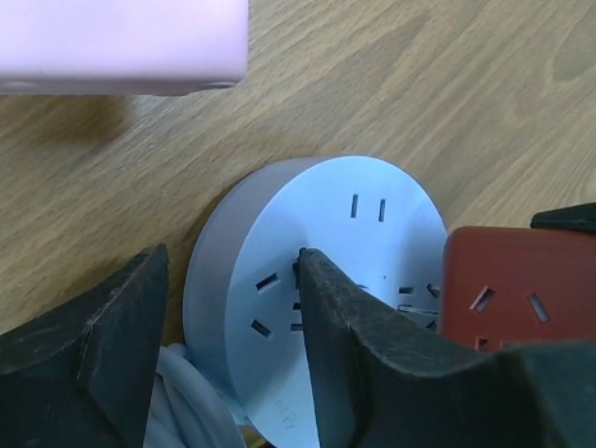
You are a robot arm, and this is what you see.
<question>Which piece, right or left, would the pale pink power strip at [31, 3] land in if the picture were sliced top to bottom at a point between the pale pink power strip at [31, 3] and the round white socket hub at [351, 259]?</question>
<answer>left</answer>
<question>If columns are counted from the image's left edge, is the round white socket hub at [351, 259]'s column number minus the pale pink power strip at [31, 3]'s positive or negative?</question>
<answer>positive</answer>
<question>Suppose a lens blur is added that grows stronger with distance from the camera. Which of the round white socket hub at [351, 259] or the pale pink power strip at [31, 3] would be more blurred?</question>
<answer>the round white socket hub</answer>
